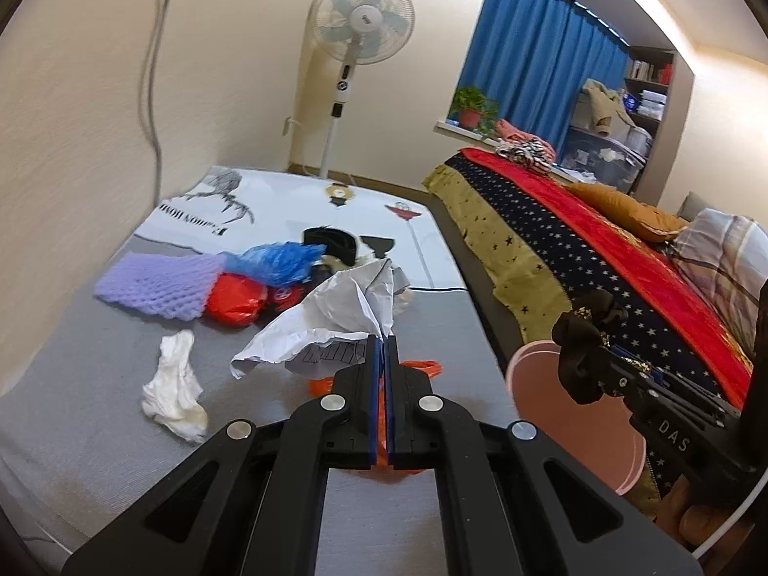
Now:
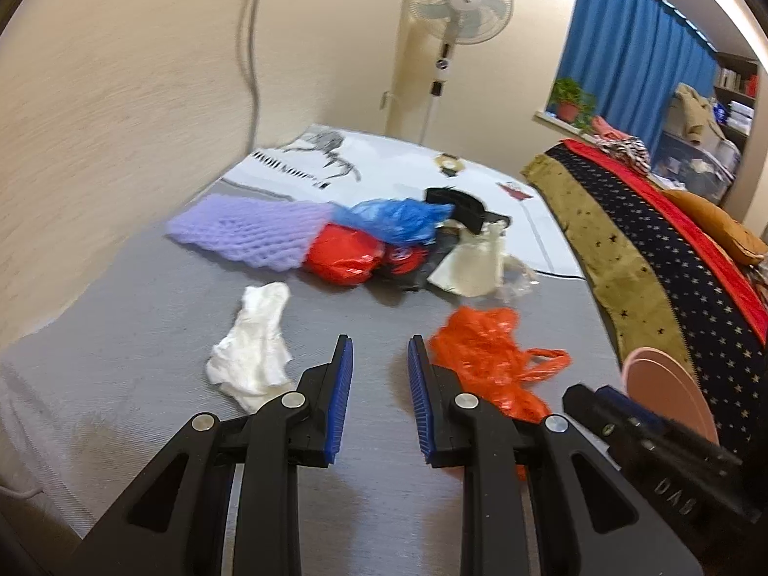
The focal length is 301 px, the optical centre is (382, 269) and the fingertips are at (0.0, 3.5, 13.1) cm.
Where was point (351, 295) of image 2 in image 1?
[245, 333]
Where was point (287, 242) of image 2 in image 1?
[189, 296]
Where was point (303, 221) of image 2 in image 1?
[201, 275]
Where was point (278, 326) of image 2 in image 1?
[188, 366]
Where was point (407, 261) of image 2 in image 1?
[288, 299]
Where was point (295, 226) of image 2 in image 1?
[194, 281]
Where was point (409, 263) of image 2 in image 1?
[290, 301]
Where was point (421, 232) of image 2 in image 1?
[297, 274]
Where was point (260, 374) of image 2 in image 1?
[177, 403]
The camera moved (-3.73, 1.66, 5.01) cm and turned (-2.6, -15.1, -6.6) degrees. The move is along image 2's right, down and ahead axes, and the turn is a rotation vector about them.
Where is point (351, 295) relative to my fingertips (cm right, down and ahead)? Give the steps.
Same point in image 1: (245, 333)
Lens distortion: too large to triangulate
Depth by eye: about 23.7 cm
Right of the camera = (x - centre x) * depth / focal length = (351 - 382) * 23.7 / 301 = -2.4 cm
Down from the camera = (y - centre y) * depth / focal length = (295 - 269) * 23.7 / 301 = 2.0 cm
Offset = (right, down, depth) - fingertips = (-2.4, 2.0, 23.7) - (0.0, 3.5, 13.1) = (-2.4, -1.5, 10.6) cm
Would the fingertips close on that exact spot? no
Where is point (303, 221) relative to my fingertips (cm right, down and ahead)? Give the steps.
Same point in image 1: (201, 275)
Lens distortion: large, but it mostly cancels out here
With the camera's turn undone = (201, 275) rotated by (2.6, 15.1, 6.6) degrees = (297, 247)
Shift in y = 247 - 221 = 26 px
Pixels from centre = 247 - 269 = -22 px
Depth = (focal length * move down - pixels from centre * move ahead) / shift = (301 * 1.66 - (-22) * 5.01) / 26 = (499.66 - (-110.22)) / 26 = 609.88 / 26 = 23.5 cm
Right of the camera: about -6.3 cm
Down from the camera: about -3.9 cm
Offset = (right, down, depth) - fingertips = (-6.3, -3.9, 23.5) - (0.0, 3.5, 13.1) = (-6.3, -7.4, 10.4) cm
Would the fingertips close on that exact spot? no
